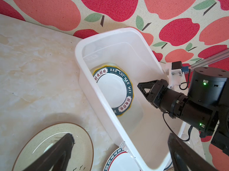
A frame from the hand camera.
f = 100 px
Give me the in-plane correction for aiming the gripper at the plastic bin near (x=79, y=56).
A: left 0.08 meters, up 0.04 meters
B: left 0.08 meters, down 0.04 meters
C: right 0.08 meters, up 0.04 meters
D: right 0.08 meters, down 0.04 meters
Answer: A
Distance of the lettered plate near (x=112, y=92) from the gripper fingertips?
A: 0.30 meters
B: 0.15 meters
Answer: A
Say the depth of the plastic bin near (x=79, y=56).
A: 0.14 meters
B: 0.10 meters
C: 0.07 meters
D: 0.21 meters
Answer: D
